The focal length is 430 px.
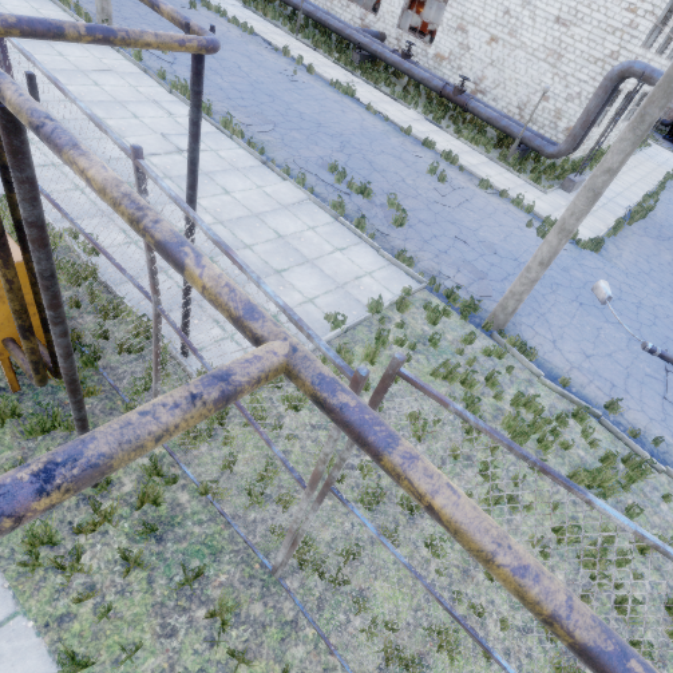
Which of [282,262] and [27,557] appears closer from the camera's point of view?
[27,557]

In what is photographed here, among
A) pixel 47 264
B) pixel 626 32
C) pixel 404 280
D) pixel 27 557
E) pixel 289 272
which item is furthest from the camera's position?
pixel 626 32

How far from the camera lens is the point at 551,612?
3.75 ft

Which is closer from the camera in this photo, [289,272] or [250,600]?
[250,600]

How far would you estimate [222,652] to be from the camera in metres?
4.53

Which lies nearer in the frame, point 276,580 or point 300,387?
point 300,387

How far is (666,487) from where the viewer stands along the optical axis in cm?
799

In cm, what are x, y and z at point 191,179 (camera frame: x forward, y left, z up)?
(504, 162, 176)

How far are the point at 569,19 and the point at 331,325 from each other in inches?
921

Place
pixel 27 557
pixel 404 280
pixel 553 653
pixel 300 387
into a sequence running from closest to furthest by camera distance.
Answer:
1. pixel 300 387
2. pixel 27 557
3. pixel 553 653
4. pixel 404 280

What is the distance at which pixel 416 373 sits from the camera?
834 cm

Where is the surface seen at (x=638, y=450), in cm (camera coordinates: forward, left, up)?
(837, -627, -236)

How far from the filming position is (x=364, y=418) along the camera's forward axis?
4.67ft

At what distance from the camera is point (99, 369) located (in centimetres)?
651

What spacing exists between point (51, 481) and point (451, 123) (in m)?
25.0

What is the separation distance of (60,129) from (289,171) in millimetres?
11062

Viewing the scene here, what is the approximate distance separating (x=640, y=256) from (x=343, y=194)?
1289 cm

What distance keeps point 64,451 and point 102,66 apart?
1708cm

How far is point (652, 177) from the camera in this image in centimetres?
2843

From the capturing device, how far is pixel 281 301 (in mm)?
2626

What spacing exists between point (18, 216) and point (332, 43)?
91.0 ft

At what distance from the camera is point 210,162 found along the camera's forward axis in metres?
12.0

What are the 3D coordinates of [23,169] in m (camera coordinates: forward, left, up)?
(2.66, 1.81, 0.97)
